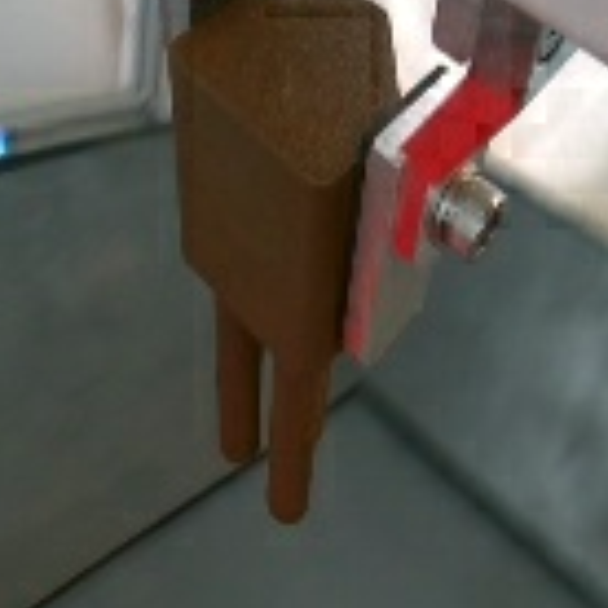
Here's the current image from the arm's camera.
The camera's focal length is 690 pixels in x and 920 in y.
please estimate depth for the surface at (x=561, y=389)
[a] 59.5 cm [b] 31.1 cm [c] 16.3 cm
a
Need the farther of the surface at (x=33, y=323) and the surface at (x=601, y=345) from the camera.
[a] the surface at (x=601, y=345) [b] the surface at (x=33, y=323)
a
Camera distance of the surface at (x=359, y=328)?
[a] 12.3 cm [b] 8.1 cm [c] 5.3 cm
a
how far away is the surface at (x=218, y=55) from the camera in this shot
[a] 23.3 cm [b] 12.5 cm
b
Depth estimate for the surface at (x=138, y=19), please.
[a] 220.1 cm [b] 957.9 cm [c] 105.5 cm [d] 459.2 cm
c
